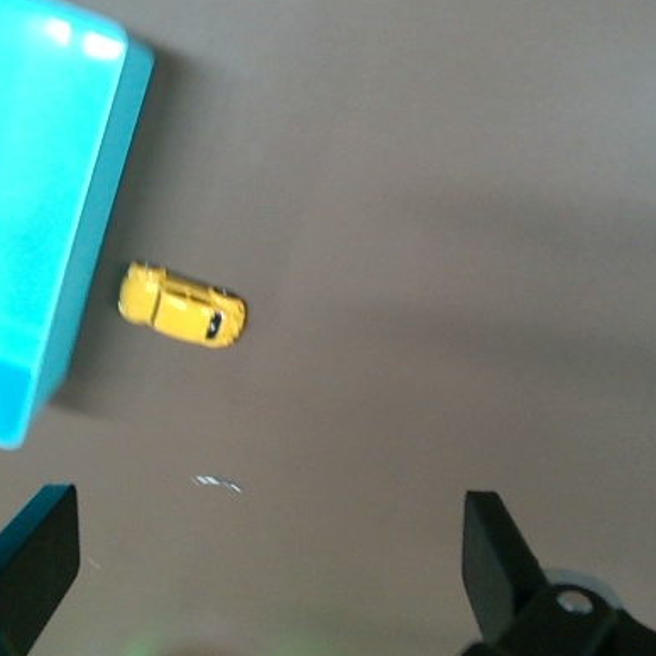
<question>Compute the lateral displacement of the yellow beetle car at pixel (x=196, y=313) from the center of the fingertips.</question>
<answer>Lining my fingers up with the yellow beetle car at pixel (x=196, y=313) takes a sideways move of 8.5cm to the left.</answer>
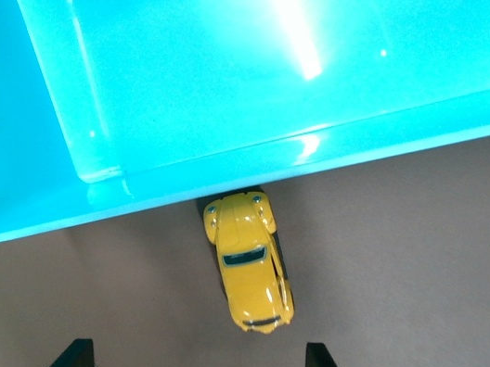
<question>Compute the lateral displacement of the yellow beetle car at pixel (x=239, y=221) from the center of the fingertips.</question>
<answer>Lining my fingers up with the yellow beetle car at pixel (x=239, y=221) takes a sideways move of 2.1cm to the right.</answer>
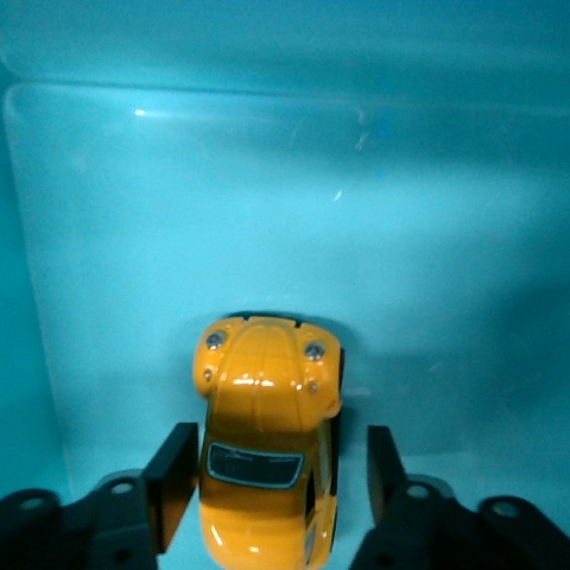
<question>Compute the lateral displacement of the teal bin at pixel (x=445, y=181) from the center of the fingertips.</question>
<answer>Lining my fingers up with the teal bin at pixel (x=445, y=181) takes a sideways move of 5.0cm to the right.</answer>
